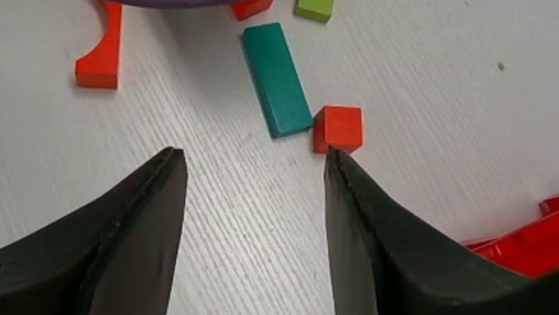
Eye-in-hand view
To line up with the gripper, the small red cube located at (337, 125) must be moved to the left in this image.
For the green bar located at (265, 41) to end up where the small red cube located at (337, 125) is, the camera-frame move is 0.046 m right, 0.054 m down and 0.023 m back.
